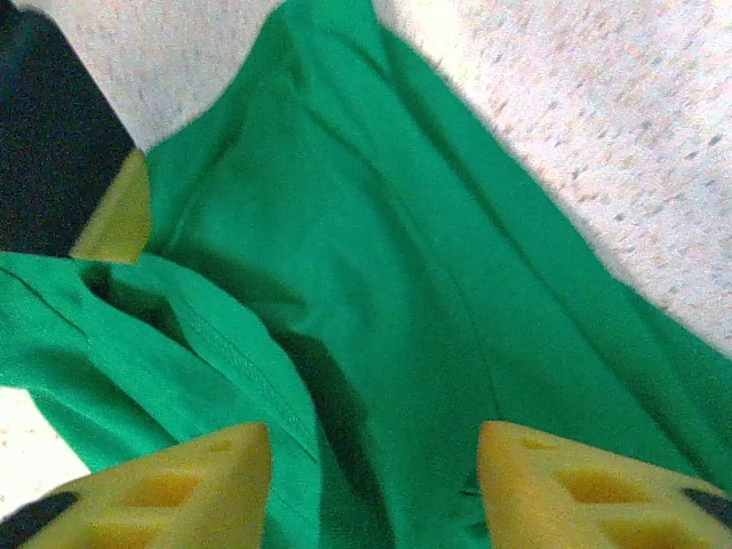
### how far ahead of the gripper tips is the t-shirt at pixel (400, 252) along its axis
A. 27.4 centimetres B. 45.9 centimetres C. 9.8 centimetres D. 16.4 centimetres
C

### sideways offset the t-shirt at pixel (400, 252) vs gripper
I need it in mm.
11 millimetres right

